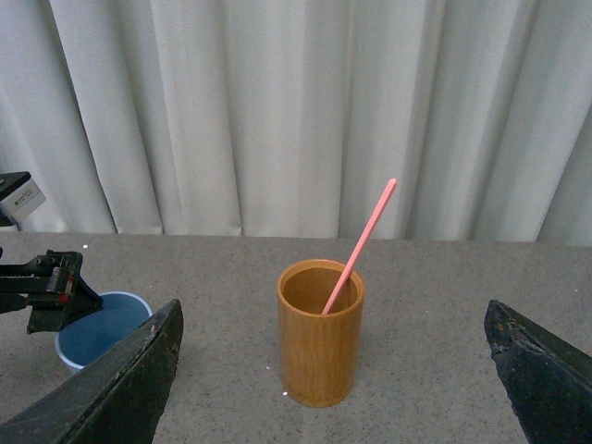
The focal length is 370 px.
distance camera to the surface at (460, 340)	449 millimeters.
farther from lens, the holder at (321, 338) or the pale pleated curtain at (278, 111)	The pale pleated curtain.
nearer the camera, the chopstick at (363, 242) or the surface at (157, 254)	The chopstick at (363, 242).
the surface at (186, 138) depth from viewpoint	548 millimeters.
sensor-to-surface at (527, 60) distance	533 millimeters.
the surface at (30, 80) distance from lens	517 millimeters.
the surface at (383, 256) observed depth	600 millimeters.
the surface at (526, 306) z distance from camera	502 millimeters.
